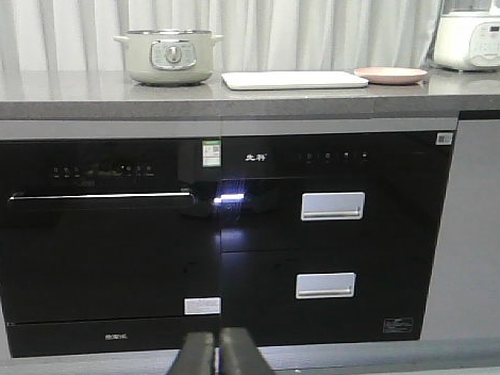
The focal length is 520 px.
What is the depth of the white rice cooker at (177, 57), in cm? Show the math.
True size ≈ 23.3 cm
Opposite edges: (126, 57), (212, 57)
Size in pixels = 212 − 126 = 86 px
Distance = focal length × true size / size in pixels = 520 × 23.3 / 86 = 140.9 cm
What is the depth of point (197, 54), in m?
1.395
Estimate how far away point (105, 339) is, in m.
1.483
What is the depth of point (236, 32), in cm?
178.9
